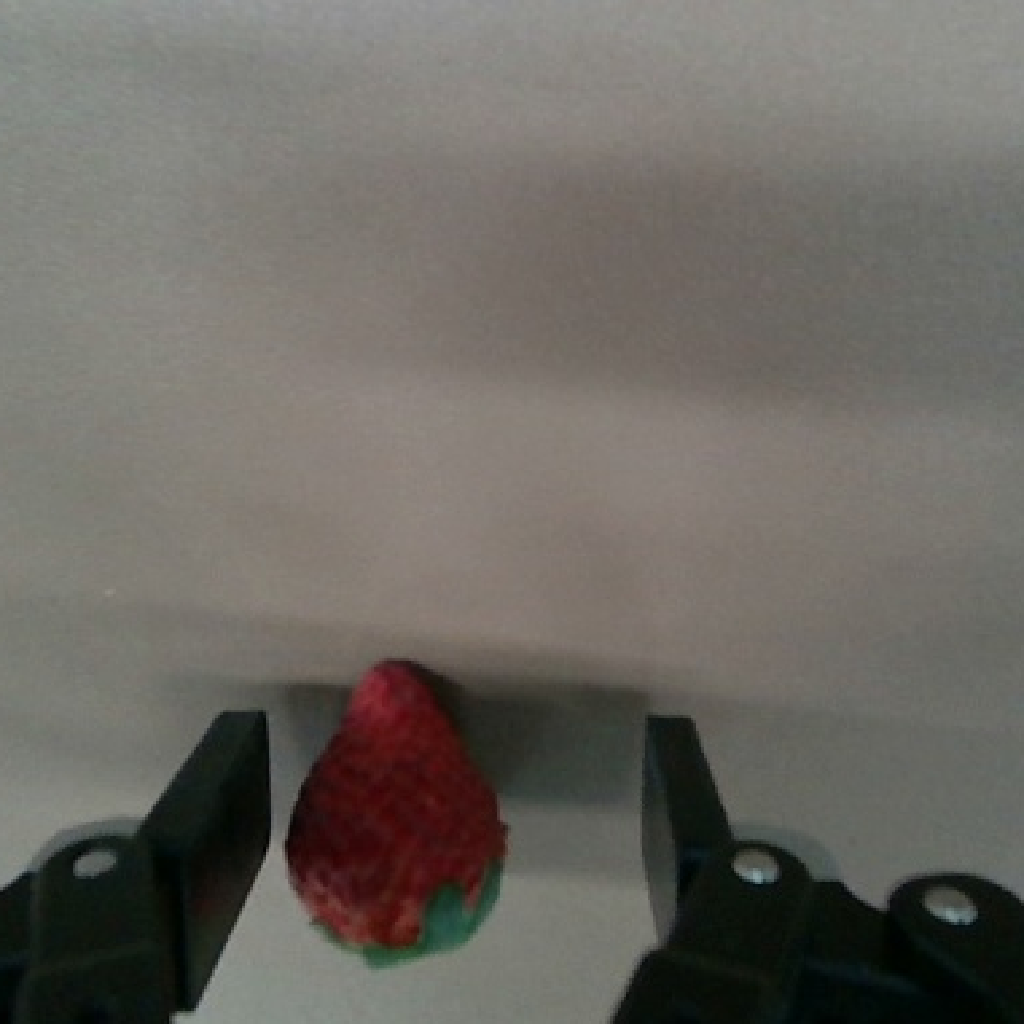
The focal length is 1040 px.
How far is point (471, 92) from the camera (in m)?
0.130
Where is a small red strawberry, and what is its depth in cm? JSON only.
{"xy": [396, 842], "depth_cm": 13.4}
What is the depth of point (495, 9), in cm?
12.7
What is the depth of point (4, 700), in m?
0.163
